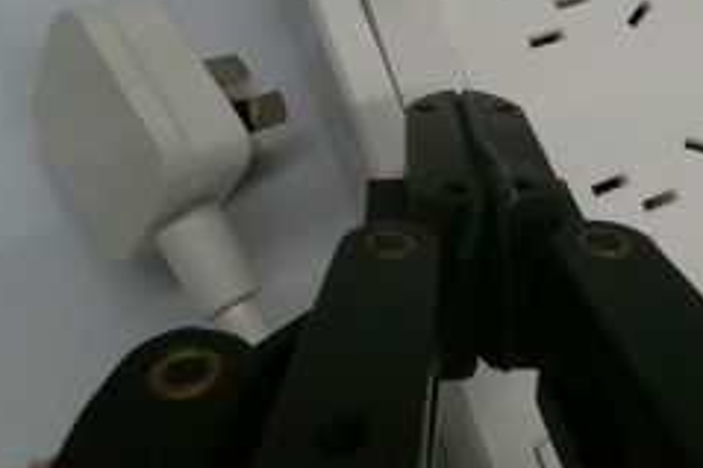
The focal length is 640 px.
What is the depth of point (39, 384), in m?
0.113
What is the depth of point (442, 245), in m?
0.079
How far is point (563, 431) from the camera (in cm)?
7.2
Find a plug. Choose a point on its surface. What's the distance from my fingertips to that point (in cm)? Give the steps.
Where the fingertips would meet: pixel (469, 184), depth ≈ 11.4 cm
Plug: pixel (142, 130), depth ≈ 9.1 cm
Forward = object depth - fingertip depth = 9.1 - 11.4 = -2.3 cm
Right of the fingertips ≈ -4.9 cm
Down from the fingertips ≈ -0.9 cm
Distance = √(forward² + right² + down²) = √((-2.3)² + (-4.9)² + (-0.9)²) = 5.5 cm
